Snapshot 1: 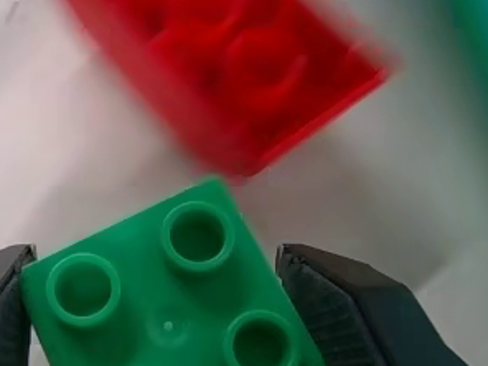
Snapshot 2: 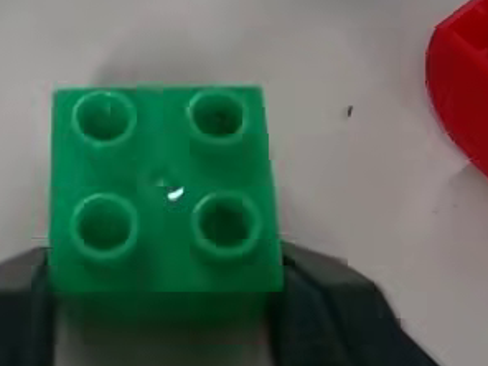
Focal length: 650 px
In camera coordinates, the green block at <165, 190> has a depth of 8.6 cm.
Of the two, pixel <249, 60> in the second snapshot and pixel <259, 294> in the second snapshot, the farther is pixel <249, 60> in the second snapshot.
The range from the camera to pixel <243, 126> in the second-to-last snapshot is 10.9 cm.
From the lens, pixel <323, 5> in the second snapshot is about 13.7 cm away.
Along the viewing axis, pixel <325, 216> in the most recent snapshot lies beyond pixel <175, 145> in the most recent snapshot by 2.6 cm.
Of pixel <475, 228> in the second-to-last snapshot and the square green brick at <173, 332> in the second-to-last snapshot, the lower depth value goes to the square green brick at <173, 332> in the second-to-last snapshot.
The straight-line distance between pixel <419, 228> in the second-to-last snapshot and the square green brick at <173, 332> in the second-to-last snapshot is 6.0 cm.
